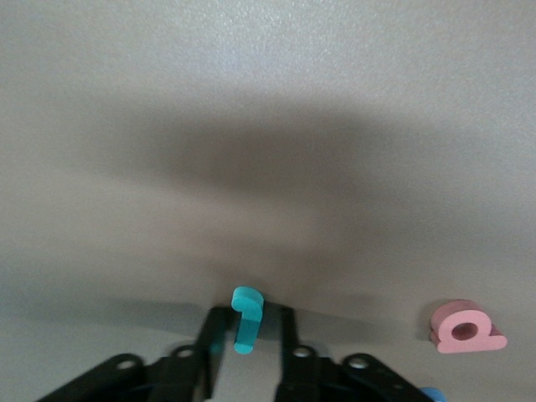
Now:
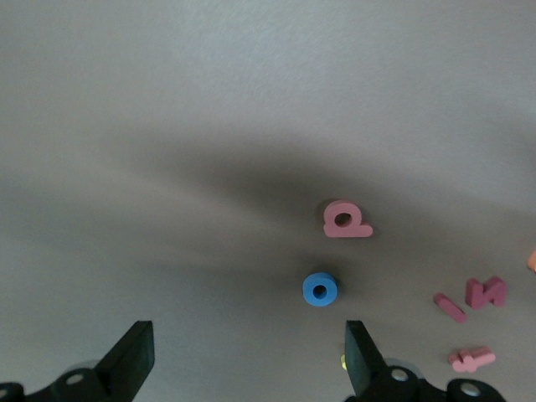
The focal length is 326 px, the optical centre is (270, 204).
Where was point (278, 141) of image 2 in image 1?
[366, 233]
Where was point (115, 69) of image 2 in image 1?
[117, 156]
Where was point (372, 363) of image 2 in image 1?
on the gripper
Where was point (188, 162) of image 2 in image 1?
[236, 271]
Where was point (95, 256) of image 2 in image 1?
hidden
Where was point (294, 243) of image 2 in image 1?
[389, 358]
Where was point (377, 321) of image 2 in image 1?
out of view
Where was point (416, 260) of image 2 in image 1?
out of view
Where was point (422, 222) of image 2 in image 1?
out of view
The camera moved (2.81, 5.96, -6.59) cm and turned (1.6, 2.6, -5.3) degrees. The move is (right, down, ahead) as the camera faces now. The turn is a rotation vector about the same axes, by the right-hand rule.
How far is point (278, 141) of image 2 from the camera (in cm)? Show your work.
Same point in image 1: (366, 233)
Lens distortion: small
Corrected for the turn = (366, 233) rotated by (-1.6, -2.6, 5.3) degrees = (347, 250)
Parallax in y = 250 − 141 = 109 px
Pixels from centre = 250 − 204 = 46 px
Depth = (focal length × move down − pixels from centre × move ahead) / parallax = (326 × 5.96 − 46 × (-6.59)) / 109 = (1942.96 − (-303.14)) / 109 = 2246.1 / 109 = 20.6 cm
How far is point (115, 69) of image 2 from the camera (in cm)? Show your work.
Same point in image 1: (117, 156)
Lens distortion: small
Corrected for the turn = (117, 156) rotated by (-1.6, -2.6, 5.3) degrees = (104, 149)
Parallax in y = 149 − 69 = 80 px
Pixels from centre = 149 − 204 = -55 px
Depth = (focal length × move down − pixels from centre × move ahead) / parallax = (326 × 5.96 − (-55) × (-6.59)) / 80 = (1942.96 − 362.45) / 80 = 1580.51 / 80 = 19.8 cm
